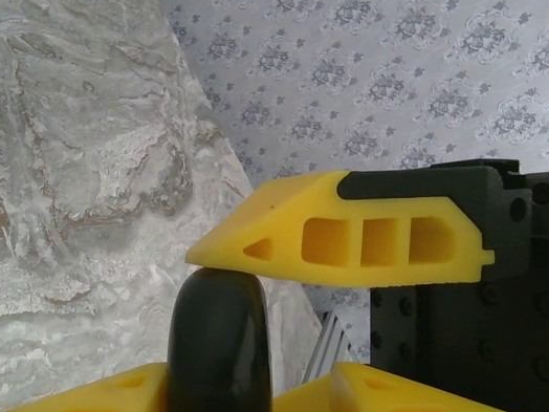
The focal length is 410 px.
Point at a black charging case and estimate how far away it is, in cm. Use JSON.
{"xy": [219, 376], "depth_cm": 7.3}
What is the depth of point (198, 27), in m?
0.65
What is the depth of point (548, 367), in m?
0.10
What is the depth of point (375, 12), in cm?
55.6
